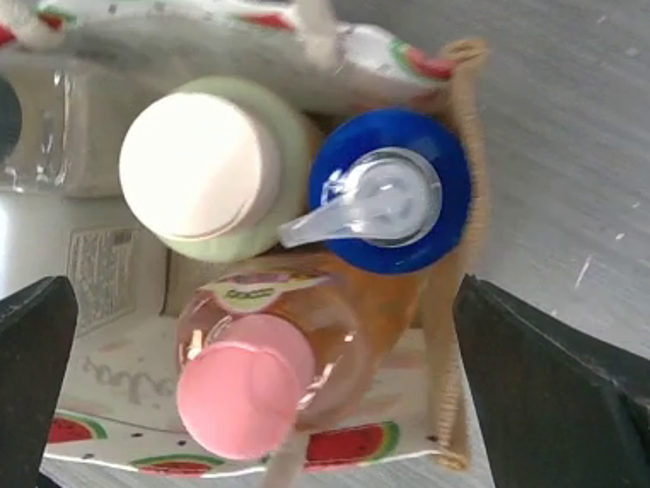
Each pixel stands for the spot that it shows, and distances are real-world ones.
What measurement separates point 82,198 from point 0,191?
4.4cm

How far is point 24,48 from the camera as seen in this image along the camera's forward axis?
0.774ft

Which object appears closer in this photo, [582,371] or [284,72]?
[582,371]

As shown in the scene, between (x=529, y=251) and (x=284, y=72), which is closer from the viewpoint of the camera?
(x=284, y=72)

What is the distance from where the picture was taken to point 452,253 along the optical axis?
0.22 metres

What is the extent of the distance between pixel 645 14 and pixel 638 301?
141 mm

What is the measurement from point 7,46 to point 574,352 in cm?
21.9

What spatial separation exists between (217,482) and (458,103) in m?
0.28

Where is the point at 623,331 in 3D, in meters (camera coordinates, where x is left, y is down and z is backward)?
(-0.149, 0.044, -0.350)

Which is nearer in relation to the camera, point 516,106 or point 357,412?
point 357,412

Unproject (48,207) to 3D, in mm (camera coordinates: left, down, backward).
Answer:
(100, -13, -236)

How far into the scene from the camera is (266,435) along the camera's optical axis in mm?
163

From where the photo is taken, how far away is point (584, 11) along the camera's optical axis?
1.105ft

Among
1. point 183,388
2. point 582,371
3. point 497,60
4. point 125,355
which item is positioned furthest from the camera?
point 497,60

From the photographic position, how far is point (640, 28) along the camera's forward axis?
0.33 m

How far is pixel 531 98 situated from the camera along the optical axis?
1.130 ft

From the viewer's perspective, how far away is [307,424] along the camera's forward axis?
7.90 inches

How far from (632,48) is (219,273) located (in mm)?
240

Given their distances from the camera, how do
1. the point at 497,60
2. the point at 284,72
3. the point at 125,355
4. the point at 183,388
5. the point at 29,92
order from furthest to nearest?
the point at 497,60, the point at 125,355, the point at 284,72, the point at 29,92, the point at 183,388

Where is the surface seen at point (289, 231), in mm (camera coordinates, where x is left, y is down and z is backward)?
(10, -4, -184)

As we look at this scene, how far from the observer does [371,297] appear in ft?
0.75

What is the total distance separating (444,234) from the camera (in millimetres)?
212

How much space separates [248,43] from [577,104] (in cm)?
18.6
